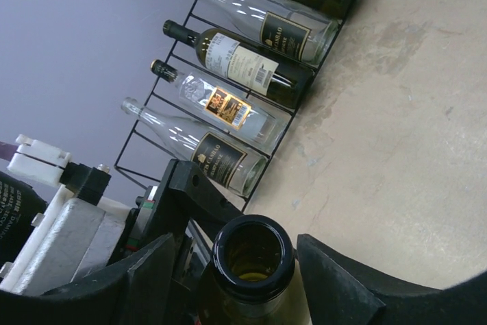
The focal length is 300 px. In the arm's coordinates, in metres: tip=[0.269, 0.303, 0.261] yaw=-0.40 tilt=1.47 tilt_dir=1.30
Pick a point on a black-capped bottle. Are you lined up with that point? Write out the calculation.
Black-capped bottle: pixel (255, 251)
Going straight down, the gripper lands at: (445, 308)
Offset right in the picture ≈ 0.016 m, after correcting for the viewing angle (in raw pixels, the point is left of the landing spot)
Offset up in the picture ≈ -0.013 m, after correcting for the viewing angle (in raw pixels, the point is above the landing spot)
Picture right, in the arm's axes = (cos(yaw), sin(yaw)) = (cos(-0.40), sin(-0.40)) = (0.921, -0.389)
Picture up, in the arm's axes = (-sin(yaw), cos(yaw)) = (0.389, 0.921)
Move = offset right * picture right + offset up * picture up = 0.016 * (0.921, -0.389) + (-0.013) * (0.389, 0.921) = (0.010, -0.018) m
Target = tip + move = (0.269, 0.303) + (0.010, -0.018) = (0.279, 0.285) m
Distance to move = sqrt(0.010^2 + (-0.018)^2) = 0.021 m
Lined up (within 0.02 m)? 0.021 >= 0.02, so no
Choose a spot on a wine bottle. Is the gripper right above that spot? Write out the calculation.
Wine bottle: pixel (235, 60)
Going straight down, the gripper lands at: (445, 308)
Offset right in the picture ≈ -0.112 m
Offset up in the picture ≈ 0.385 m
Picture right, in the arm's axes = (cos(yaw), sin(yaw)) = (cos(-0.40), sin(-0.40)) = (0.921, -0.389)
Picture up, in the arm's axes = (-sin(yaw), cos(yaw)) = (0.389, 0.921)
Move = offset right * picture right + offset up * picture up = -0.112 * (0.921, -0.389) + 0.385 * (0.389, 0.921) = (0.047, 0.398) m
Target = tip + move = (0.269, 0.303) + (0.047, 0.398) = (0.316, 0.701) m
Distance to move = sqrt(0.047^2 + 0.398^2) = 0.401 m
Lined up (within 0.02 m)? 0.401 >= 0.02, so no
